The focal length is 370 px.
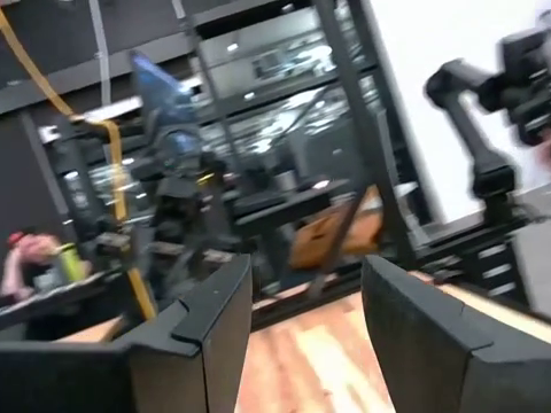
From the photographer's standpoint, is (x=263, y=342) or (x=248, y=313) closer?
(x=248, y=313)

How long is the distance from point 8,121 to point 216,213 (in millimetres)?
3215

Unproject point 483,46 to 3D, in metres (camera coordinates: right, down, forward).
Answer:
(1.743, -1.343, 3.161)

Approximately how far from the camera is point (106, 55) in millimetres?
2781

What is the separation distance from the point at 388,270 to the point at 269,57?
120.55 inches

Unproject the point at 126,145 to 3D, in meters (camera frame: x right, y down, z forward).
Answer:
(-0.206, -0.085, 0.507)

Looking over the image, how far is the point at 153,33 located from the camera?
2.79 metres

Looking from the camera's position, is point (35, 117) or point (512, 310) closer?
point (512, 310)

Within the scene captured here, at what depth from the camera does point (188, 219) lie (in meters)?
0.48

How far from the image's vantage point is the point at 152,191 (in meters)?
0.48

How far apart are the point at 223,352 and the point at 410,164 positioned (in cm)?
348.6

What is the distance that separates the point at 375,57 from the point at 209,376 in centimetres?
348.2

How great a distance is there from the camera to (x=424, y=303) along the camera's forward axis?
2.91 inches

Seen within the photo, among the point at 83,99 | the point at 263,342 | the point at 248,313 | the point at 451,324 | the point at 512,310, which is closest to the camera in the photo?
the point at 451,324

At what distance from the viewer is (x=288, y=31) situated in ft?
9.52

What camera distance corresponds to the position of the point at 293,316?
653 millimetres

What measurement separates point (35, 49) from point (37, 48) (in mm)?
21

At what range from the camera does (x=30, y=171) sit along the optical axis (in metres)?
2.90

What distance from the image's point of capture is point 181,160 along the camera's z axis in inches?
19.96

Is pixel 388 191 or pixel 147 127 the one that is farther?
pixel 388 191

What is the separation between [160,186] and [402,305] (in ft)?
1.44

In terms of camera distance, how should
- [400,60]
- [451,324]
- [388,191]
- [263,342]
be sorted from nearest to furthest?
[451,324] → [263,342] → [388,191] → [400,60]

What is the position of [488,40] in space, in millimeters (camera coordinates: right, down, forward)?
(1777, -1387, 3154)
